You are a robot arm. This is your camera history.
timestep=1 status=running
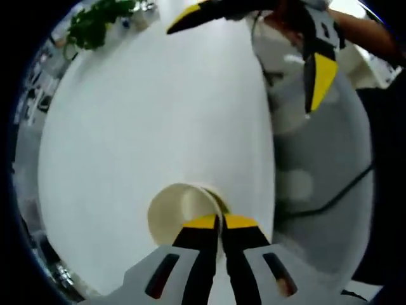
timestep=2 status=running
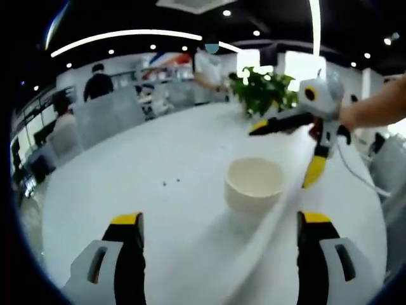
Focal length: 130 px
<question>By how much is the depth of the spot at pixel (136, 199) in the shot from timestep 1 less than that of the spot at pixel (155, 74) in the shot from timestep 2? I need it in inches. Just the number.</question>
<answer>149</answer>
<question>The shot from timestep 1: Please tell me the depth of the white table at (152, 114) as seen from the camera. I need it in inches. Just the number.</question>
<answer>9</answer>
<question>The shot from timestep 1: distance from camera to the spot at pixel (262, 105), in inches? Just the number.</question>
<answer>10</answer>
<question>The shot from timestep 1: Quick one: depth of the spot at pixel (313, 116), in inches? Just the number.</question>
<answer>8</answer>
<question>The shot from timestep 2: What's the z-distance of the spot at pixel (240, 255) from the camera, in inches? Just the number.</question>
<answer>6</answer>
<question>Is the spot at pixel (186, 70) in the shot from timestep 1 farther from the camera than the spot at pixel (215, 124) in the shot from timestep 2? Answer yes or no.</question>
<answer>no</answer>
